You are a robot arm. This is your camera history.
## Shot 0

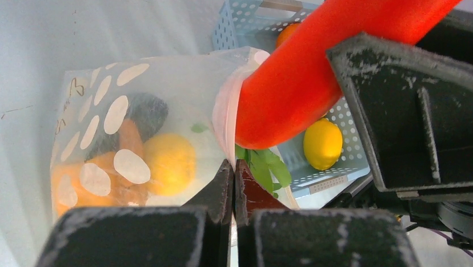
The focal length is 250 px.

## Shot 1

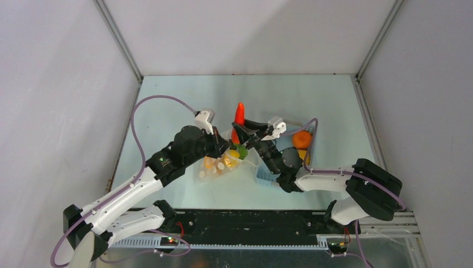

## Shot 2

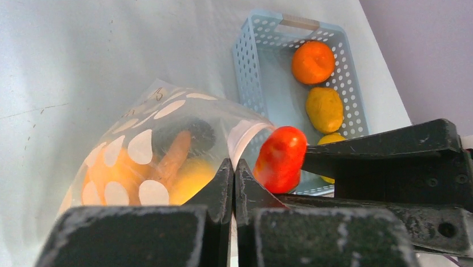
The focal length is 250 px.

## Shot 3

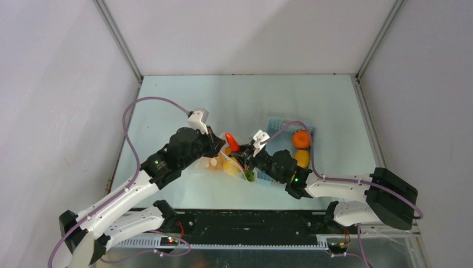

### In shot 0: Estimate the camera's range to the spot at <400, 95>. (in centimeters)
Depth: 8.8 cm.

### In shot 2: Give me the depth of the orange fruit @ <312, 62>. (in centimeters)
I'd estimate 43.4 cm.

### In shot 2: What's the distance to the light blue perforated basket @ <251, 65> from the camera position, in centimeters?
The depth is 37.1 cm.

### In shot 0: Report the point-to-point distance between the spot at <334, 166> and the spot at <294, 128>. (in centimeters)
Close to 34.7 cm.

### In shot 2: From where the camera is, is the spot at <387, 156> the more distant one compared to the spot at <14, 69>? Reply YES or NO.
NO

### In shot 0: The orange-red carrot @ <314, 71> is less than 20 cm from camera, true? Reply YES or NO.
YES

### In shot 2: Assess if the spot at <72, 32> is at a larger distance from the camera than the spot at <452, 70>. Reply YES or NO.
NO

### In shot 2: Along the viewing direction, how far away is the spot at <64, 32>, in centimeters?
It's 32.2 cm away.

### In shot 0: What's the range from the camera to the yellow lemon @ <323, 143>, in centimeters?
Approximately 40.2 cm.

